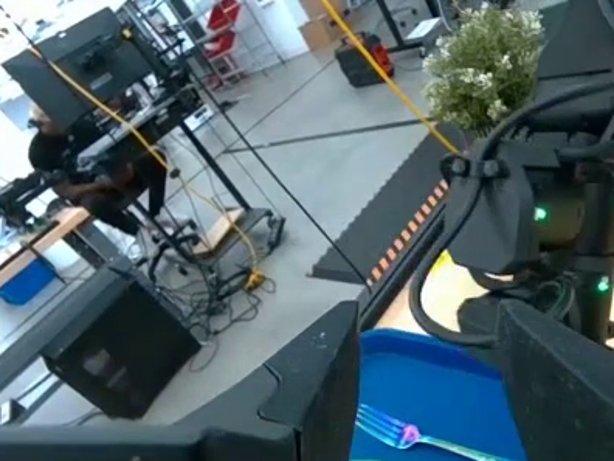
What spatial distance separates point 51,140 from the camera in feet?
10.241

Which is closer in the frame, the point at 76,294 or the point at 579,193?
the point at 579,193

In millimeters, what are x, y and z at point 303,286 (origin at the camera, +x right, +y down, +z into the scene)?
(-11, 295, 2674)

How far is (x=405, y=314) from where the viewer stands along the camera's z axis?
0.621 metres

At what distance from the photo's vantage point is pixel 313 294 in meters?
2.556

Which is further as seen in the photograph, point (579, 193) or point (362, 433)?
point (362, 433)

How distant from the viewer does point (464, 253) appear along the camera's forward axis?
0.298m

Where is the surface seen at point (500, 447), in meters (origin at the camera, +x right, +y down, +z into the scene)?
(0.166, 0.188, 0.408)

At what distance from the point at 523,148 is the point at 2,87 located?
4.411m

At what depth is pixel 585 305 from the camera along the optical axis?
0.986 ft

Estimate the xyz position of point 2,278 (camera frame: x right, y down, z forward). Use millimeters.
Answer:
(-1392, 226, 2535)

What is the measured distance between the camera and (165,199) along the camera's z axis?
12.337ft

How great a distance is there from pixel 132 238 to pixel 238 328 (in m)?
1.425

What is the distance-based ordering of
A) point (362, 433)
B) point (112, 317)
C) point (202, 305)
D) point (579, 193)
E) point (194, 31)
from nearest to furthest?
point (579, 193)
point (362, 433)
point (112, 317)
point (202, 305)
point (194, 31)

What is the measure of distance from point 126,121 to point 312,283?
1.327 meters

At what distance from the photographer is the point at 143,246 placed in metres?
3.771

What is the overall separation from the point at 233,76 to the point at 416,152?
388.7cm

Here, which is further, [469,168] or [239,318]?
[239,318]

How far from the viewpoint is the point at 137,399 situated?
2600 mm

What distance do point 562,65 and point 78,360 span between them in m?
2.544

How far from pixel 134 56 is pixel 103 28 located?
0.181 metres

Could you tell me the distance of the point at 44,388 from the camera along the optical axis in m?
2.900

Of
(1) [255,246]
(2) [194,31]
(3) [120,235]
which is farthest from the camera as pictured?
(2) [194,31]
